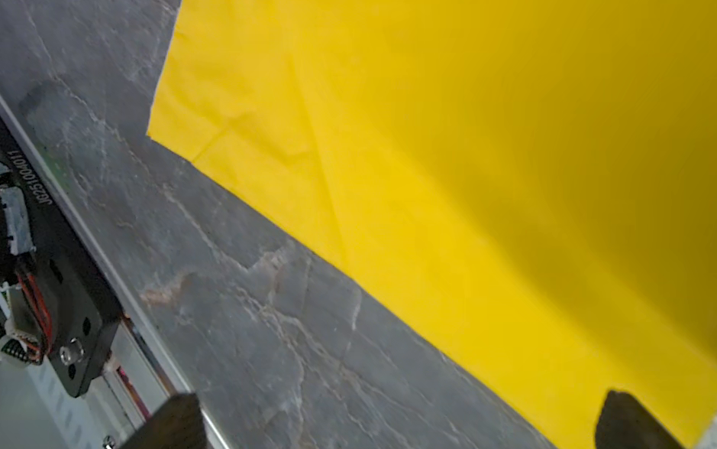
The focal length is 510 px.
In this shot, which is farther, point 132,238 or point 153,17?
point 132,238

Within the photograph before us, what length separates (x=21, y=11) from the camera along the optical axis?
280 mm

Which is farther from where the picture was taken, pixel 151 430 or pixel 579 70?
pixel 579 70

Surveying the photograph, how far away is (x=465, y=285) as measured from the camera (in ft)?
0.49

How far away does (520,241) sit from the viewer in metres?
0.13

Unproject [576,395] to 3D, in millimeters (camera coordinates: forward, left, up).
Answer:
(136, -56, -40)

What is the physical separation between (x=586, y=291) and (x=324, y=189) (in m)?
0.09

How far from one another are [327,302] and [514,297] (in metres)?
0.07

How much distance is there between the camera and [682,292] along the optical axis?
0.11m

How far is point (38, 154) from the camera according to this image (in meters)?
0.30

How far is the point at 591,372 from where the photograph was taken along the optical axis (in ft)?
0.43

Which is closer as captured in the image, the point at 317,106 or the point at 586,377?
the point at 586,377

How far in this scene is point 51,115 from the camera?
28.2 cm

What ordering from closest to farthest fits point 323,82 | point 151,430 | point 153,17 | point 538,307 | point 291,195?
point 151,430 < point 538,307 < point 323,82 < point 291,195 < point 153,17

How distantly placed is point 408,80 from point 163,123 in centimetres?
12.4

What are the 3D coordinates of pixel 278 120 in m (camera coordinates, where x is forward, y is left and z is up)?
(0.180, 0.027, 0.035)

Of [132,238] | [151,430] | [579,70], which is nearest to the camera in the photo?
[151,430]

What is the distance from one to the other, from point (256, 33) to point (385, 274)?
89mm

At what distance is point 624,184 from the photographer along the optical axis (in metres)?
0.11

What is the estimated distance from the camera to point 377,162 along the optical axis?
0.518 ft

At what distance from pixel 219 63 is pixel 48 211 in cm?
16.1

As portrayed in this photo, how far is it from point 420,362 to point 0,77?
29.6 centimetres

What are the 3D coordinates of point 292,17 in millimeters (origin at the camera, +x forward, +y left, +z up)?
(164, 21, 65)
